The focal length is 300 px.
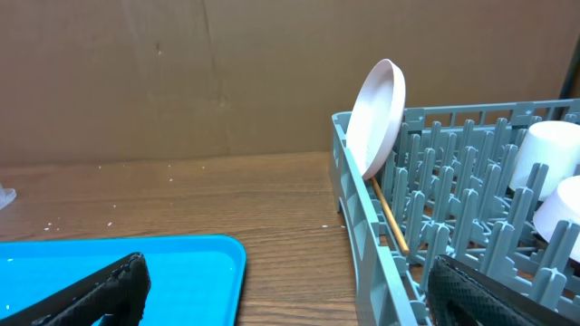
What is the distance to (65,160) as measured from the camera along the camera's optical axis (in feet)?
2.173

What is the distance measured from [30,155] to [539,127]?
3.113 ft

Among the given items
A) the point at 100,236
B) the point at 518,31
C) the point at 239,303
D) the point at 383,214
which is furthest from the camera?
the point at 518,31

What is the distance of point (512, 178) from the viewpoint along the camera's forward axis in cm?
38.8

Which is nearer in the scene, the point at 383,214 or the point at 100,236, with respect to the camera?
the point at 383,214

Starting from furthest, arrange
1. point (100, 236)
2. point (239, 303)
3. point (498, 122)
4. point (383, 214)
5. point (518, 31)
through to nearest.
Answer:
point (518, 31), point (498, 122), point (100, 236), point (383, 214), point (239, 303)

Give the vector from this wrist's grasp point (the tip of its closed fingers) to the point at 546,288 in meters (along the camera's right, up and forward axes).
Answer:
(0.186, -0.056, 0.115)

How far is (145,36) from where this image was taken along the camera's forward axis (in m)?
0.543

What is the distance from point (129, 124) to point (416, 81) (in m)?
0.594

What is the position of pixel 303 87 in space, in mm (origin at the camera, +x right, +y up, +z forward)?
(31, 146, 578)

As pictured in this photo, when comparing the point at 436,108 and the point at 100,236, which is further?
the point at 436,108

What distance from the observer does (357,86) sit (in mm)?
575

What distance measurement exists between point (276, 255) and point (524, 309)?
31.6 cm

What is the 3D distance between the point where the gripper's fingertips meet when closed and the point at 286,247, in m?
0.286

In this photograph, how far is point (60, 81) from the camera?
584mm

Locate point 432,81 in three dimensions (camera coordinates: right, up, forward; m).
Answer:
(0.283, 0.156, 0.569)

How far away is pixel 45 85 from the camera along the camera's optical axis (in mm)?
589

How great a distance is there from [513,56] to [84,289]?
707mm

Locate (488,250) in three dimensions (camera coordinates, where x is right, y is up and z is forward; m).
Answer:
(0.174, -0.077, 0.253)

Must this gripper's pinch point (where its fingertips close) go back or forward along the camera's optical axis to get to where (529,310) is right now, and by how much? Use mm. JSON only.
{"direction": "back", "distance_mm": 35}

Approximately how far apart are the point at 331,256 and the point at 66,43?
2.009ft

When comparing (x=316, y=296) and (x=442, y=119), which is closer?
(x=316, y=296)

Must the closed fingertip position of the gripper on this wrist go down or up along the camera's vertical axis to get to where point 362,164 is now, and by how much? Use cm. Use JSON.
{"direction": "up", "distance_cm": 3.1}

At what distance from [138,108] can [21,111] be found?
25.4cm

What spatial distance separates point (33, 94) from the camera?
598mm

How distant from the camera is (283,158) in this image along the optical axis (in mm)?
616

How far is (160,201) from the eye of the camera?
1.622 feet
